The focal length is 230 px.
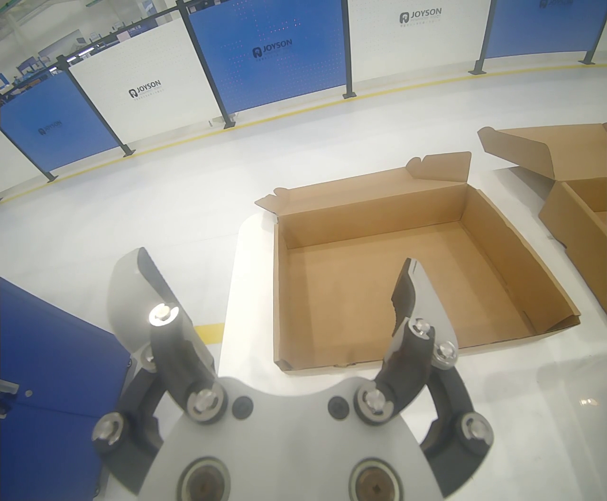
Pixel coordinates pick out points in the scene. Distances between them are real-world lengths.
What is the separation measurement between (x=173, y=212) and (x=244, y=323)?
1.92 meters

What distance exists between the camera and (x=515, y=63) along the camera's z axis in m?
2.35

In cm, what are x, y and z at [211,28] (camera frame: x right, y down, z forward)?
(-82.1, -220.0, 209.7)

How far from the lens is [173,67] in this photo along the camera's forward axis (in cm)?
236.6

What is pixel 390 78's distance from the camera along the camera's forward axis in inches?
99.24

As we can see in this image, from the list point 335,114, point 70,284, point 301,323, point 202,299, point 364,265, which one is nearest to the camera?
point 301,323

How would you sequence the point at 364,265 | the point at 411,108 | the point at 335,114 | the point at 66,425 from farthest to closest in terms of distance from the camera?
the point at 335,114 → the point at 411,108 → the point at 66,425 → the point at 364,265

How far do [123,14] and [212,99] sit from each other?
46.22 inches

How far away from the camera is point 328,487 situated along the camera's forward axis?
0.150ft

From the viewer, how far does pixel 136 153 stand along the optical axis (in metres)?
3.03

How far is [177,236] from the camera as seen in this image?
1.72 metres

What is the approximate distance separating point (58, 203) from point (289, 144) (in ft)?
9.61

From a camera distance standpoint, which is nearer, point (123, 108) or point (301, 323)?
point (301, 323)

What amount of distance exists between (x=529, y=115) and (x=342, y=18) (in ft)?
6.30

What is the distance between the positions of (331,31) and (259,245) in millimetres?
2807

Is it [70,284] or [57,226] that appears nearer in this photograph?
[70,284]

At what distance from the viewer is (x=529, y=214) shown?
359 millimetres

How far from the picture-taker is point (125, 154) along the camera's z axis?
308.3 centimetres

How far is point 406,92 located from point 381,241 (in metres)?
2.93

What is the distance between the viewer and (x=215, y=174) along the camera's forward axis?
7.160 feet

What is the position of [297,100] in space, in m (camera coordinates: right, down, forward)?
(0.044, -1.869, 2.773)

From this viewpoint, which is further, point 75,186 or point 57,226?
point 75,186

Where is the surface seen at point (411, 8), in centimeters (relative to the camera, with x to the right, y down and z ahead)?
(113.3, -232.9, 196.5)
